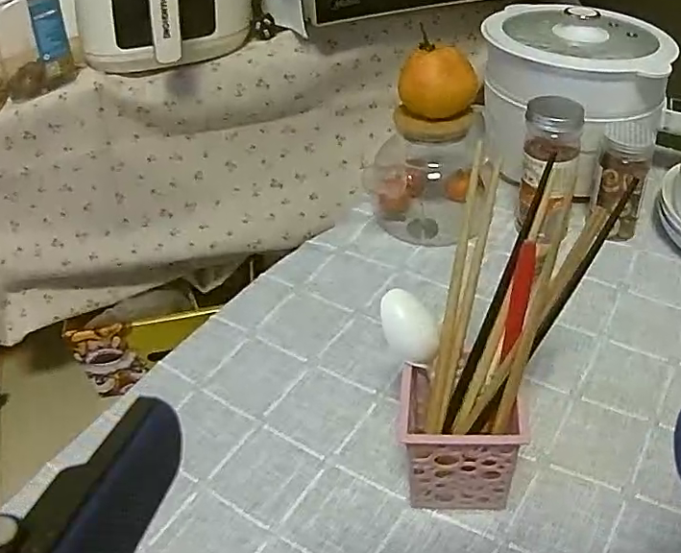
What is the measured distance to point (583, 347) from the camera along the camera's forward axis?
48.4cm

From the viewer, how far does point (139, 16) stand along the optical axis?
0.625 metres

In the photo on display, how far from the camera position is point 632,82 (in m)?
0.527

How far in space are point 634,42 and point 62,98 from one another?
0.681 metres

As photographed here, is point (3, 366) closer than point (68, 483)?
No

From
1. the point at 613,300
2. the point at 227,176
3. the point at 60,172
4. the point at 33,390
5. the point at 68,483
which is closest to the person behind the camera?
the point at 68,483

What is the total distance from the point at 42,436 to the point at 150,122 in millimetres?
478

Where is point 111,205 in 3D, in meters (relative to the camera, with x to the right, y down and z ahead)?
(-0.300, -0.087, 0.727)

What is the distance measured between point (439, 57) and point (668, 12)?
0.595 meters

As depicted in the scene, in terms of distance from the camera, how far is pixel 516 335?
0.352 m

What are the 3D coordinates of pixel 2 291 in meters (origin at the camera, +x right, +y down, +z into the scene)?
(-0.472, 0.027, 0.724)

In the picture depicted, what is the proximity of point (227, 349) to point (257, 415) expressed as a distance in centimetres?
8.1

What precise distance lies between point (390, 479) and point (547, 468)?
0.116m

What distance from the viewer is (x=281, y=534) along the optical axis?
389mm

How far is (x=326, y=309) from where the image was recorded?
555mm

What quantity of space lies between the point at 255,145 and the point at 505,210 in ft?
1.120

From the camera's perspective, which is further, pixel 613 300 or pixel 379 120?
pixel 379 120

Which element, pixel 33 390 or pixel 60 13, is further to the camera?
pixel 33 390

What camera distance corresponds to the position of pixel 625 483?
37.8 centimetres

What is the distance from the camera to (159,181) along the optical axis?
0.740 m

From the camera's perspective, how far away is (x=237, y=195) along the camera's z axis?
0.784 metres

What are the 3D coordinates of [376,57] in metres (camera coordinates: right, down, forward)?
(0.044, -0.292, 0.750)

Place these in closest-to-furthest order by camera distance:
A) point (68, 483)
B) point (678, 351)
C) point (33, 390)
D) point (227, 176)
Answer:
point (68, 483) < point (678, 351) < point (227, 176) < point (33, 390)
